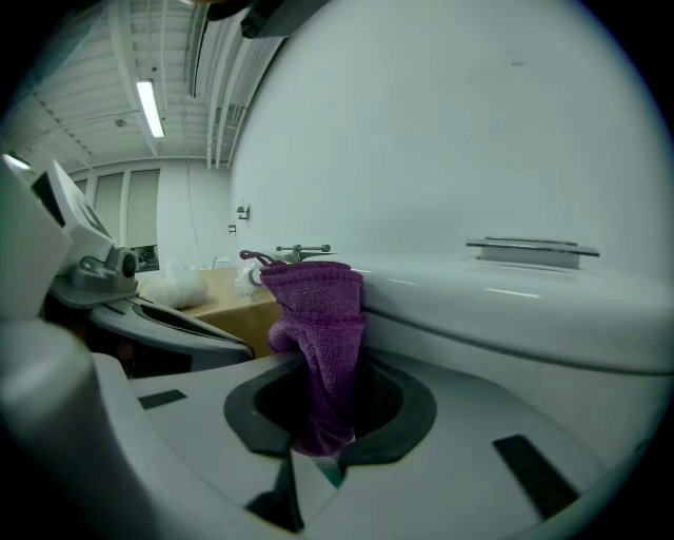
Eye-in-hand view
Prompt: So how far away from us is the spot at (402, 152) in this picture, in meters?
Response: From the lens, the spot at (402, 152) is about 0.265 meters away.

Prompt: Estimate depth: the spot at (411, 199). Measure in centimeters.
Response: The camera sees the spot at (411, 199) at a depth of 27.1 centimeters.

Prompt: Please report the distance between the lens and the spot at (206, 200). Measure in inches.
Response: Seen from the camera, the spot at (206, 200) lies at a depth of 102.3 inches.

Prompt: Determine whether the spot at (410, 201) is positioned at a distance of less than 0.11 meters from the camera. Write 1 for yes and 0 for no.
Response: 0

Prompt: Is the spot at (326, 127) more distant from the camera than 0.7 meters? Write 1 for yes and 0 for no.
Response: 0

